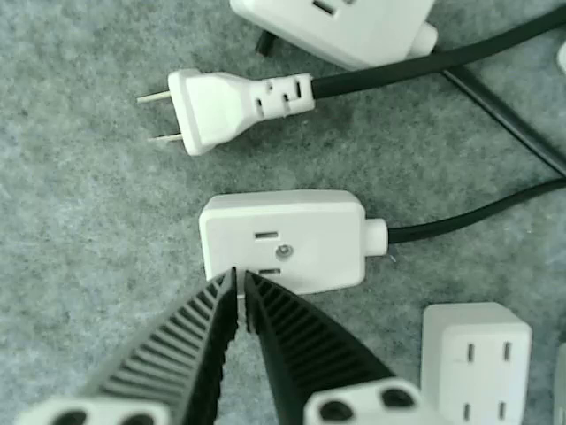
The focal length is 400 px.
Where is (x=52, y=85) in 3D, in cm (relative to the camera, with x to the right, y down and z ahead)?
(-7.1, -3.9, 12.4)

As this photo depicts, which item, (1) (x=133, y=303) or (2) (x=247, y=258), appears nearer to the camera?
(2) (x=247, y=258)

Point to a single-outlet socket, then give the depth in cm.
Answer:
(293, 239), 11.9 cm

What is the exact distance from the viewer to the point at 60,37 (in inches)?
4.76

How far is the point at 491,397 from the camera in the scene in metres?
0.134

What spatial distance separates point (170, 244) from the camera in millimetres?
138

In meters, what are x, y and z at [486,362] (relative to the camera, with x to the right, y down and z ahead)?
(0.067, 0.049, 0.131)

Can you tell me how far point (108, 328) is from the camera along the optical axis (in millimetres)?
146

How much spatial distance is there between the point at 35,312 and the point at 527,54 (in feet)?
0.615

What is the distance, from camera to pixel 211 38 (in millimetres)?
122

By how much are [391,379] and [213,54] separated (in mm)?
102

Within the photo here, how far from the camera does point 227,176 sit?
0.133 m

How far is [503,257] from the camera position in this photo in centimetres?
14.4

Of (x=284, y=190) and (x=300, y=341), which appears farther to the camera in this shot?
(x=284, y=190)

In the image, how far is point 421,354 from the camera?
0.501ft

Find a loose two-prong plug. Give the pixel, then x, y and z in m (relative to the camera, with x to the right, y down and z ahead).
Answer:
(231, 100), at (-0.014, -0.031, 0.109)

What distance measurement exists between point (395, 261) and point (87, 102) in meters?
0.115

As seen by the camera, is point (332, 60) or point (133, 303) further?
point (133, 303)

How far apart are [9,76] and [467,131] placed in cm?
14.7
